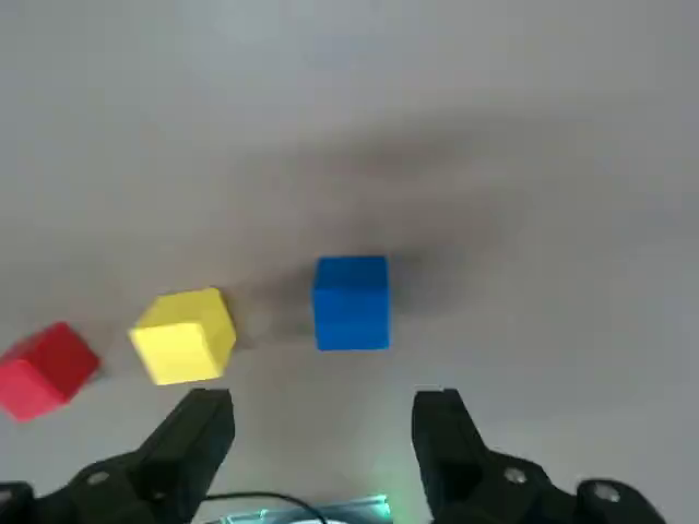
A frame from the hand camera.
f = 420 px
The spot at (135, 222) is 0.00 m above the table.
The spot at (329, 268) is 0.02 m above the table.
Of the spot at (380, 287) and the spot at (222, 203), the spot at (380, 287) is higher.
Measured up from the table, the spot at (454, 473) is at 0.22 m.
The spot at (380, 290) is 0.05 m above the table.
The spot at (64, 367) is 0.03 m above the table.
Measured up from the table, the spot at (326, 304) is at 0.05 m.
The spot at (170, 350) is 0.05 m above the table.
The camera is 0.28 m above the table.
